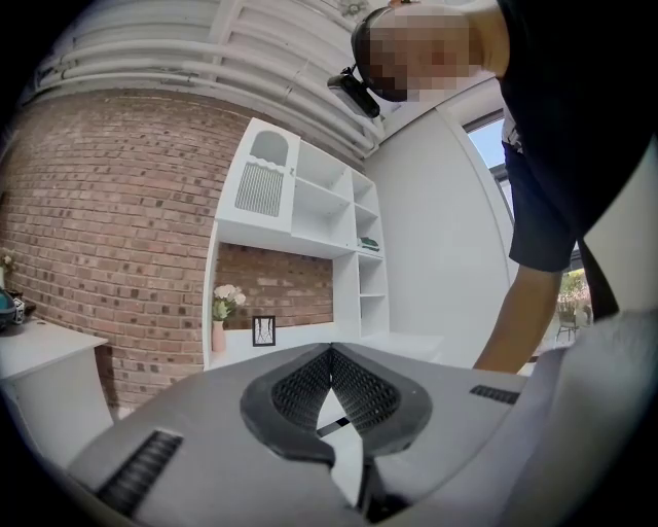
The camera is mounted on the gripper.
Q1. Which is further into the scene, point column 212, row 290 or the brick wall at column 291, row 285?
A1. brick wall at column 291, row 285

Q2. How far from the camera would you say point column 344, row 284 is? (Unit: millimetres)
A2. 992

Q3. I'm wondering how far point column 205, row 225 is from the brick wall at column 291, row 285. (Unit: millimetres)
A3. 639

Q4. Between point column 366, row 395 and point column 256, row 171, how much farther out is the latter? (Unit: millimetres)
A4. 551

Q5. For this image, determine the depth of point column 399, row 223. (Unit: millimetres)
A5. 1393

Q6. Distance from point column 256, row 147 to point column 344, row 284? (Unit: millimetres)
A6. 961

